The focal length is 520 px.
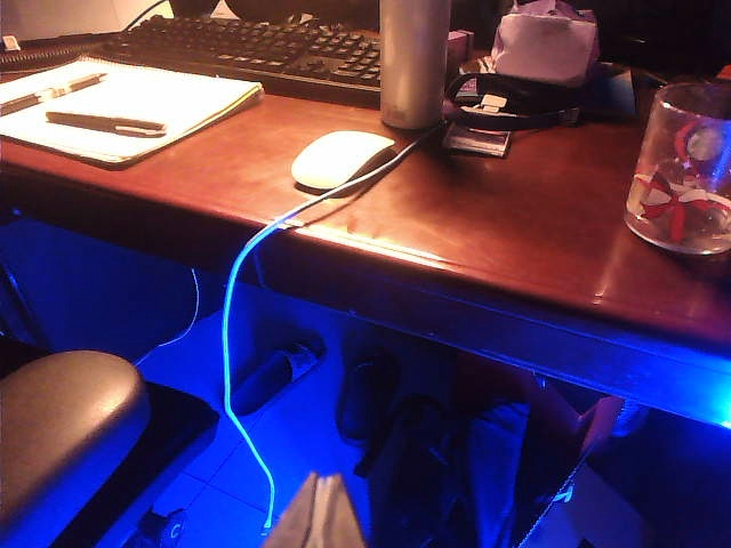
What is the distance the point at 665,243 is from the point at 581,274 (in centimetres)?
6.7

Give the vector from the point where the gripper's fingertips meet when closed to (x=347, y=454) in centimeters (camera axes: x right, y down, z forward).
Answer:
(-5.1, 35.4, 103.7)

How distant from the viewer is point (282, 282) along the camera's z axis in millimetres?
407

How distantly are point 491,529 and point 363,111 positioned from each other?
1.768 feet

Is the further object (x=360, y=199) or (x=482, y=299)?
(x=360, y=199)

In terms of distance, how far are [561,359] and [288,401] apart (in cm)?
101.1

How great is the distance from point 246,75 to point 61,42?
39.0cm

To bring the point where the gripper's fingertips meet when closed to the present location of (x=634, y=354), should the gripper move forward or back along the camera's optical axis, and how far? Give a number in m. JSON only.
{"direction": "forward", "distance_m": 0.209}

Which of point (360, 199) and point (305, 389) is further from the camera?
point (305, 389)

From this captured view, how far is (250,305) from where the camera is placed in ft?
4.926

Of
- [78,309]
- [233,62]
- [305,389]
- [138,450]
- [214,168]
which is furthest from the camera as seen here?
[305,389]

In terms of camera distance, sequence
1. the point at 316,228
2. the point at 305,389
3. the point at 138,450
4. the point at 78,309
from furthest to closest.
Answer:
the point at 305,389, the point at 78,309, the point at 138,450, the point at 316,228

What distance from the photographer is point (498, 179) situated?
442 millimetres

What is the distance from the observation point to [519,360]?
34.2cm

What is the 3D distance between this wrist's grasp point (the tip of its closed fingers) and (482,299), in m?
0.250

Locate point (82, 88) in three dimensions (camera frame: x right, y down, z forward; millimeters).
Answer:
(-352, -225, 627)

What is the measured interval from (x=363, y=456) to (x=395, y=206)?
0.842 meters

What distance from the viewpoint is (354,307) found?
1.266 feet

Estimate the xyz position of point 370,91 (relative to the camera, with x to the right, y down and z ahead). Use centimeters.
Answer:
(-0.5, -20.5, 57.9)

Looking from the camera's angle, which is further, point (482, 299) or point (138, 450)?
point (138, 450)

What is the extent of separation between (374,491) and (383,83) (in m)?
0.812

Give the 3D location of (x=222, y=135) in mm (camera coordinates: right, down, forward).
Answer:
(-154, -141, 524)

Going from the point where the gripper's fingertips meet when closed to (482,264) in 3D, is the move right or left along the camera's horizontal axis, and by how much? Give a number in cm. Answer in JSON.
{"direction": "right", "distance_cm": 8.1}

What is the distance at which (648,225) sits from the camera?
1.159 ft

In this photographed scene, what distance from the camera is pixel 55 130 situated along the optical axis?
52.2cm

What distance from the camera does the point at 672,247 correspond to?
0.348 meters

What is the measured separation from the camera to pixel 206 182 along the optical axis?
17.38 inches
